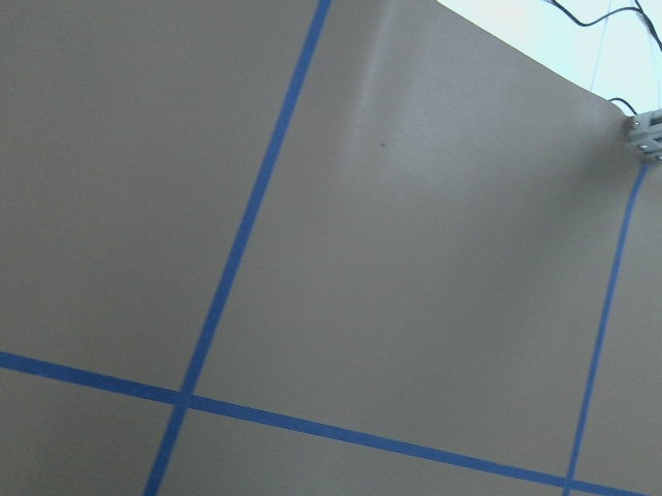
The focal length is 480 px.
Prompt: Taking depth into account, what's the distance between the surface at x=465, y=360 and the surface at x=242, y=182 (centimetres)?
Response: Roughly 25.9 centimetres

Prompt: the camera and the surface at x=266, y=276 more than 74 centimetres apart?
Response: Nope

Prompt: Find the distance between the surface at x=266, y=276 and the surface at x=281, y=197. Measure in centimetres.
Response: Roughly 6.5 centimetres

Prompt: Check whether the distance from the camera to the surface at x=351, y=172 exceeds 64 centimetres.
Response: Nope

